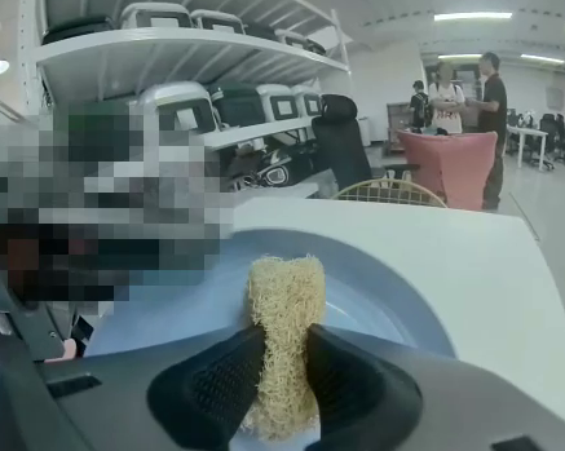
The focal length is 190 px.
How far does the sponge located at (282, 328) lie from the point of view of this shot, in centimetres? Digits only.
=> 9.9
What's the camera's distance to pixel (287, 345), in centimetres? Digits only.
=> 9.7
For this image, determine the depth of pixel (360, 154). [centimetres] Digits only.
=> 121.7
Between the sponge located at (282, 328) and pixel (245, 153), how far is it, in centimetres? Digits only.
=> 171.9
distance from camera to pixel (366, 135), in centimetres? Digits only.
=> 458.5
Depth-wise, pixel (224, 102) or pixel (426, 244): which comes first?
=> pixel (426, 244)
